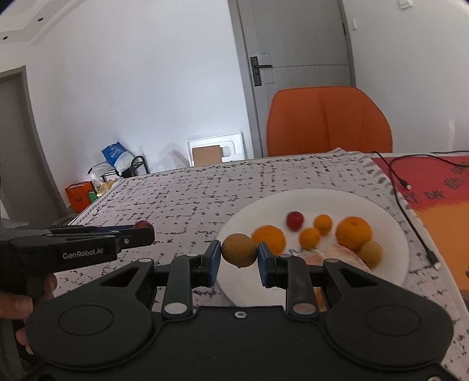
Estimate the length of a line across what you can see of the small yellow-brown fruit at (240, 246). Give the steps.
Real size ~ 1.9 cm
Edges: (233, 264), (246, 235)
Apparent size = sqrt((246 - 233)**2 + (264 - 235)**2) = 32 px
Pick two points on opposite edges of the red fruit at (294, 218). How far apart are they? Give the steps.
Real size ~ 2.4 cm
Edges: (290, 229), (298, 212)
Apparent size = sqrt((298 - 290)**2 + (229 - 212)**2) = 19 px
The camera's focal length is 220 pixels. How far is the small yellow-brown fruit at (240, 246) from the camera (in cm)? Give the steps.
Distance from the camera = focal length * real size / apparent size = 220 * 1.9 / 32 = 13.1 cm
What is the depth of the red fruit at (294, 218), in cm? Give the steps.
Distance from the camera = focal length * real size / apparent size = 220 * 2.4 / 19 = 27.8 cm
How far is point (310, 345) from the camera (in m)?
0.041
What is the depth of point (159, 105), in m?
1.654
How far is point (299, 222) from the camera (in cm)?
26.6
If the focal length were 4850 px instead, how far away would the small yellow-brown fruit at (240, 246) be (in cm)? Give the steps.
Distance from the camera = focal length * real size / apparent size = 4850 * 1.9 / 32 = 288.0 cm
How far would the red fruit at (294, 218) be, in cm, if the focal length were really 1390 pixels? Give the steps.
Distance from the camera = focal length * real size / apparent size = 1390 * 2.4 / 19 = 175.6 cm
